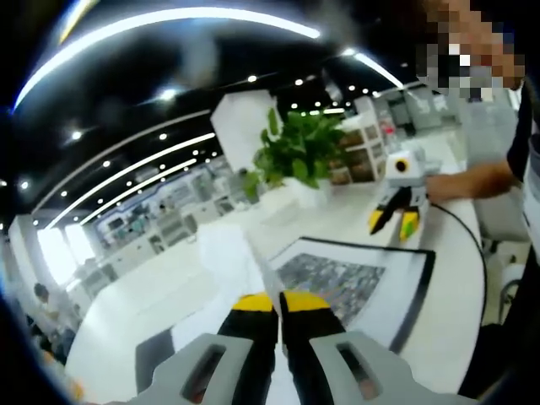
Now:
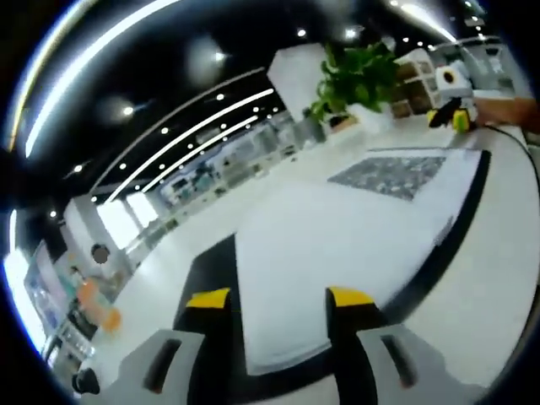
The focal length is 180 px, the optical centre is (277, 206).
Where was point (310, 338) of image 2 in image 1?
out of view
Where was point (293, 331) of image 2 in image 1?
out of view
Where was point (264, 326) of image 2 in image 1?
out of view
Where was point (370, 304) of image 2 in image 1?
on the gripper
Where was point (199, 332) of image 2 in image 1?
on the gripper
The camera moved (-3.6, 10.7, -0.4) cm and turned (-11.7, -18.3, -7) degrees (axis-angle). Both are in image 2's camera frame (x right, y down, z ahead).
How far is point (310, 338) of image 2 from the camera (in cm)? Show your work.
In image 1: out of view, so can't triangulate
Estimated depth ≈ 9.8 cm
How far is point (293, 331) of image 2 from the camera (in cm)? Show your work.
In image 1: out of view, so can't triangulate
Estimated depth ≈ 10.9 cm
